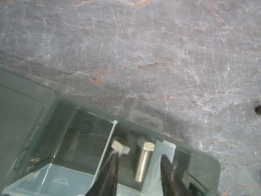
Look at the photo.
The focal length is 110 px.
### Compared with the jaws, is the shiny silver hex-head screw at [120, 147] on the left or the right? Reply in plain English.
Pretty sure it's left.

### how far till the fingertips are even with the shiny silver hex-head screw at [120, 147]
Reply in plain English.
Around 3.2 cm forward.

